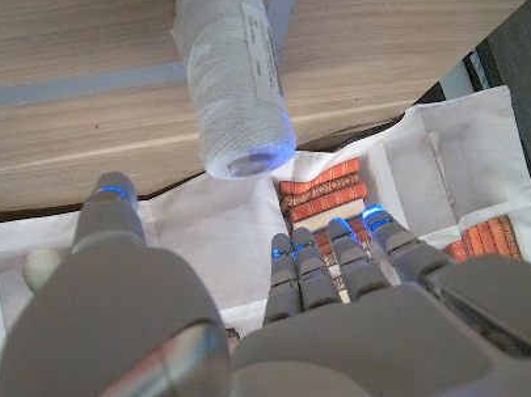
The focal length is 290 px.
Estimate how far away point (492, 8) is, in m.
0.238
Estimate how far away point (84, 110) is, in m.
0.239
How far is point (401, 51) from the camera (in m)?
0.263
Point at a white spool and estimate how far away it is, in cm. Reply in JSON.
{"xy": [222, 26], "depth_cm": 14.1}
